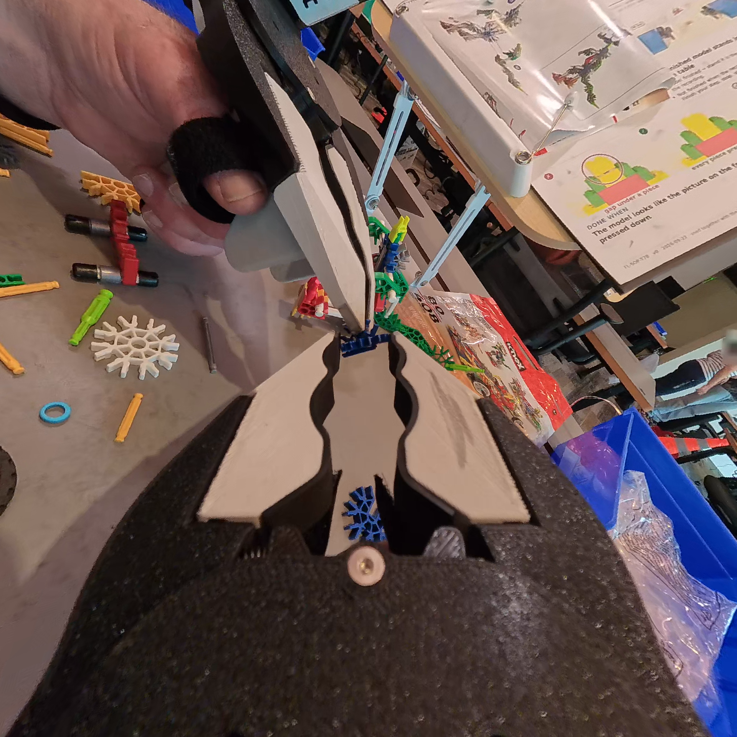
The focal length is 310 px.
Prompt: Determine whether the white snowflake connector seen at (135, 346) is positioned farther from the camera than pixel (723, 552).
Response: no

Prompt: What's the spatial distance between the white snowflake connector seen at (135, 346) and pixel (410, 85) (inches)? Round it.
Response: 13in

Prompt: Estimate the camera's range to pixel (53, 609). [inches] Round it.
Response: 4in

Prompt: From the camera, how far is pixel (662, 42) (inches)? Round it.
Response: 11in

Prompt: Need to know how much deeper pixel (390, 53) is than pixel (347, 625). [inches] Round it.
Response: 10in

Prompt: ok so pixel (554, 523) and pixel (410, 85), which one is further away from the camera in this shot
Response: pixel (410, 85)

Prompt: Find the real distance, not the image one, between pixel (723, 552) and pixel (554, 523). [inches] Round it.
Response: 19in

Prompt: Find the real distance, not the image one, between pixel (53, 609) and pixel (662, 42). [inches] Round it.
Response: 21in

